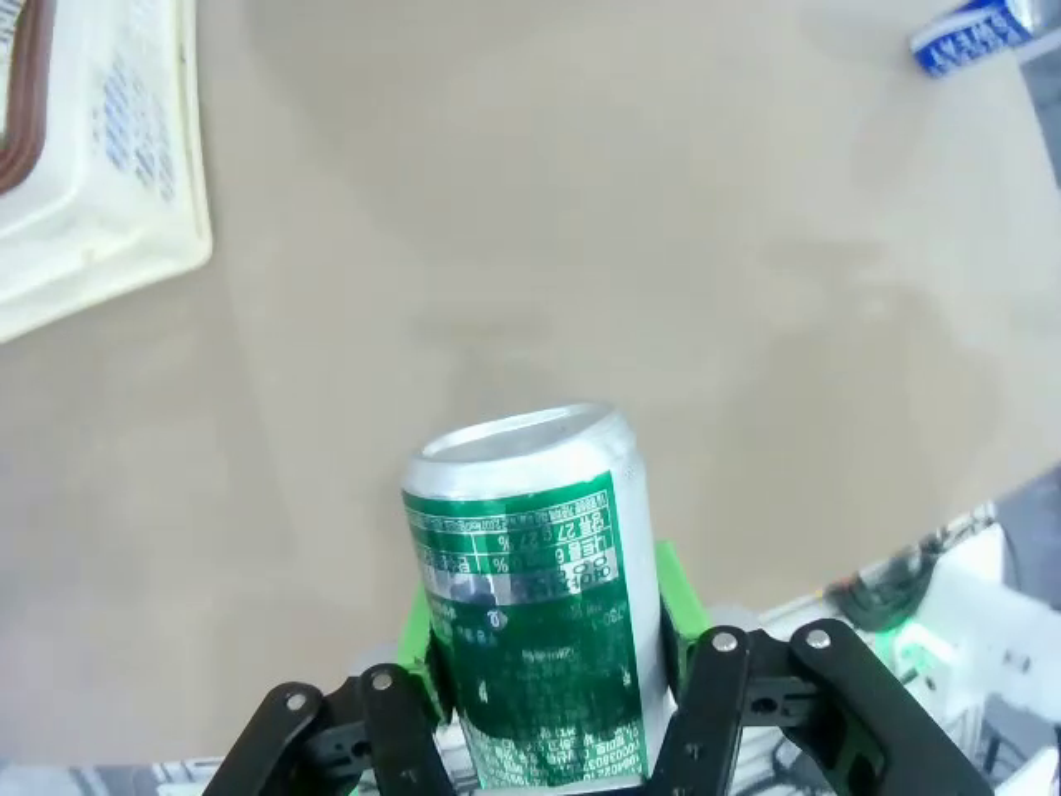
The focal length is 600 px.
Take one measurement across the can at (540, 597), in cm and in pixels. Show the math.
True size ~ 4.6 cm
Edge pixels: (431, 611), (657, 584)
Size in the image = sqrt((657 - 431)**2 + (611 - 584)**2) = 228 px
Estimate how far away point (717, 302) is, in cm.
41.9
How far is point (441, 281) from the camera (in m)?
0.369
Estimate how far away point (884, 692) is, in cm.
8.3
